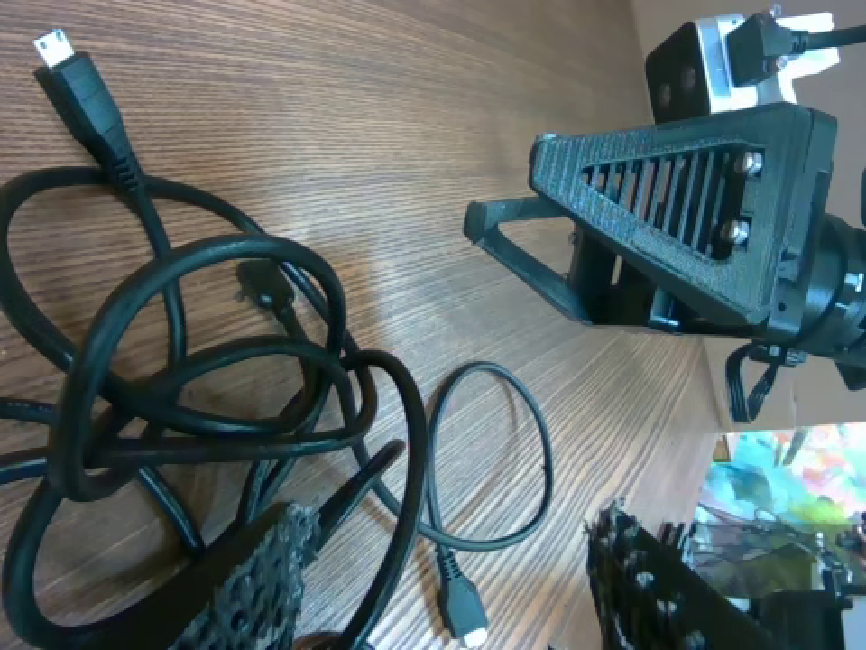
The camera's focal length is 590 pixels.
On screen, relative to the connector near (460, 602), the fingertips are higher.
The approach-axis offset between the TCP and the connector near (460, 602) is 133 mm.
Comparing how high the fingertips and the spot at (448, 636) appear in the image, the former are higher.
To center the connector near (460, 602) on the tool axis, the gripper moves 3 mm to the right and 182 mm down.
